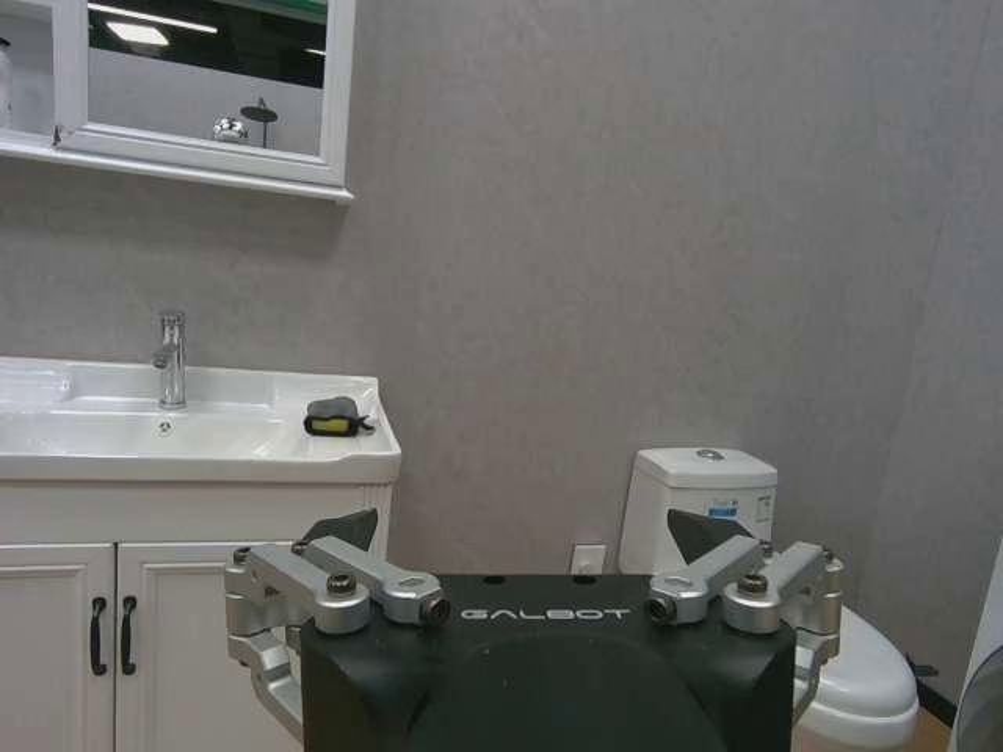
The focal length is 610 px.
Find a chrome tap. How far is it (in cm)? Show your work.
Location: (168, 359)
Edges: (167, 310), (169, 409)
Size in the image = √((169 − 167)² + (409 − 310)²) = 99 px
Physical size ≈ 19.6 cm
Depth = focal length × physical size ÷ size in the image = 610 × 19.6 ÷ 99 = 120.8 cm
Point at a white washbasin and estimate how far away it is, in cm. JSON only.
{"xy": [79, 422], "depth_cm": 111.1}
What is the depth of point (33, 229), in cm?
114.1
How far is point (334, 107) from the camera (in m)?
1.140
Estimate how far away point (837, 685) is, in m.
1.068
